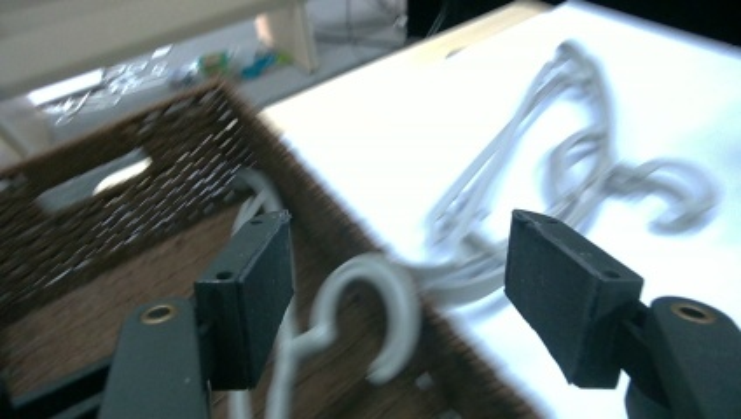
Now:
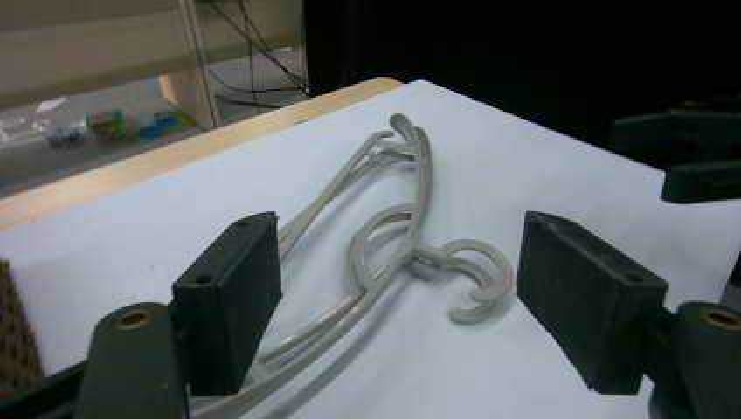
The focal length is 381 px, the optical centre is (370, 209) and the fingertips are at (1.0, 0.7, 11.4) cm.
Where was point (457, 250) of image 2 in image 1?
[657, 167]
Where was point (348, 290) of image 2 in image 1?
[554, 198]
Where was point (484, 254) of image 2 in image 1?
[685, 170]
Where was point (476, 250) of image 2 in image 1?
[675, 167]
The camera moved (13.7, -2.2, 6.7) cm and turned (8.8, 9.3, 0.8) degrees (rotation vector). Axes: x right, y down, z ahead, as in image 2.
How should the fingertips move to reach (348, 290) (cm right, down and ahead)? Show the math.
Same point in image 1: (554, 198)
Lens distortion: small
Corrected for the turn = (554, 198) rotated by (-8.8, -9.3, -0.8) degrees = (484, 254)
Shift in x = 484 − 348 = 136 px
Pixels from centre = 484 − 370 = 114 px
Depth = (focal length × move right − pixels from centre × move ahead) ÷ shift = (381 × 13.7 − 114 × 6.7) ÷ 136 = (5219.7 − 763.8) ÷ 136 = 4455.9 ÷ 136 = 32.8 cm
Right of the camera = (x − centre x) × depth ÷ focal length = (348 − 370) × 32.8 ÷ 381 = -1.9 cm
Down from the camera = (y − centre y) × depth ÷ focal length = (290 − 209) × 32.8 ÷ 381 = 7.0 cm
From the fingertips = (right, down, depth) − fingertips = (-1.9, 7.0, 32.8) − (1.0, 0.7, 11.4) = (-2.9, 6.3, 21.4) cm
Is that point where the fingertips would close? no
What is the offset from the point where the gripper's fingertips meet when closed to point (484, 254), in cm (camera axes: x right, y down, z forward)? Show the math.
Same point in image 1: (685, 170)
Lens distortion: small
Corrected for the turn = (685, 170) rotated by (-8.8, -9.3, -0.8) degrees = (591, 226)
Shift in x = 591 − 484 = 107 px
Pixels from centre = 591 − 370 = 221 px
Depth = (focal length × move right − pixels from centre × move ahead) ÷ shift = (381 × 13.7 − 221 × 6.7) ÷ 107 = (5219.7 − 1480.7) ÷ 107 = 3739 ÷ 107 = 34.9 cm
Right of the camera = (x − centre x) × depth ÷ focal length = (484 − 370) × 34.9 ÷ 381 = 10.4 cm
Down from the camera = (y − centre y) × depth ÷ focal length = (254 − 209) × 34.9 ÷ 381 = 4.1 cm
From the fingertips = (right, down, depth) − fingertips = (10.4, 4.1, 34.9) − (1.0, 0.7, 11.4) = (9.4, 3.4, 23.5) cm
Is that point where the fingertips would close? no
